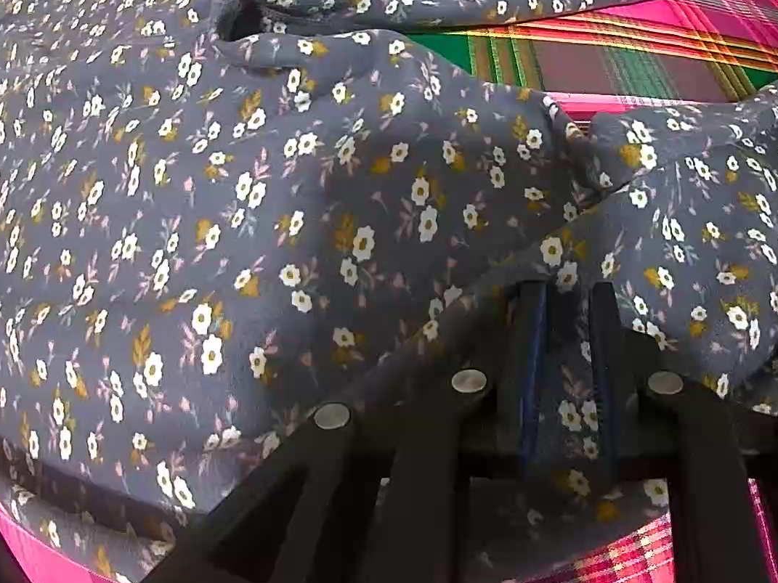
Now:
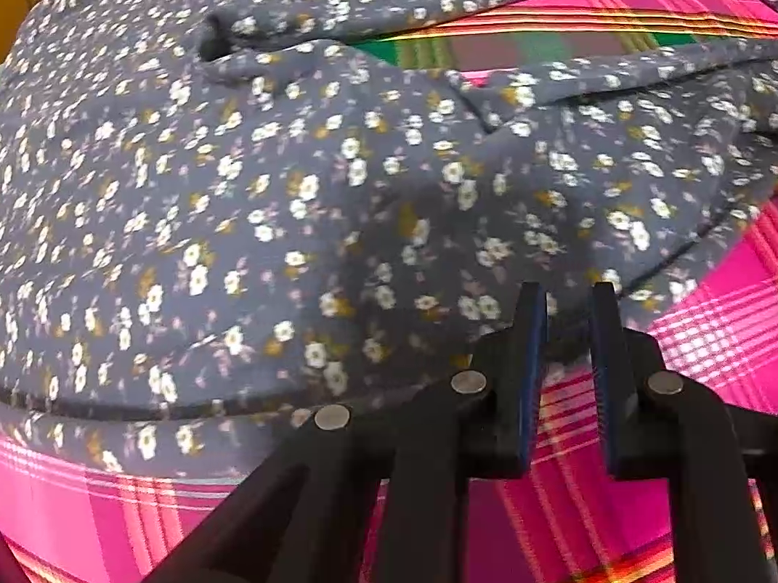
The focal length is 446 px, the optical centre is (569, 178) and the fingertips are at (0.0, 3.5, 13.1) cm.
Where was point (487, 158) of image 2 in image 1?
[595, 234]
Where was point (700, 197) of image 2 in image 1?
out of view
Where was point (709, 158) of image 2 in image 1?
out of view
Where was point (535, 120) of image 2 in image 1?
[653, 185]
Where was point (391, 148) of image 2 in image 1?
[470, 193]
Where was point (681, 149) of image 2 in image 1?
out of view
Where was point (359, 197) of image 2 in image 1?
[430, 260]
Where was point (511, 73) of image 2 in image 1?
[621, 117]
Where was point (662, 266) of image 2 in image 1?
[774, 370]
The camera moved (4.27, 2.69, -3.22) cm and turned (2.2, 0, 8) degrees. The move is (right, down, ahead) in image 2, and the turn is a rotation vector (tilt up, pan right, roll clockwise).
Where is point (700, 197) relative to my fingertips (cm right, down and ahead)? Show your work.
In image 1: out of view, so can't triangulate
Estimated depth ≈ 18.4 cm
Right of the camera ≈ 5.6 cm
Down from the camera ≈ 0.8 cm
Offset = (right, down, depth) - fingertips = (5.6, 0.8, 18.4) - (0.0, 3.5, 13.1) = (5.6, -2.7, 5.3) cm
Would closing now pinch that exact spot? no
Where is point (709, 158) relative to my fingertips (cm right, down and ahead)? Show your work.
In image 1: out of view, so can't triangulate
Estimated depth ≈ 19.3 cm
Right of the camera ≈ 6.3 cm
Down from the camera ≈ -0.9 cm
Offset = (right, down, depth) - fingertips = (6.3, -0.9, 19.3) - (0.0, 3.5, 13.1) = (6.3, -4.4, 6.2) cm
Would closing now pinch that exact spot? no
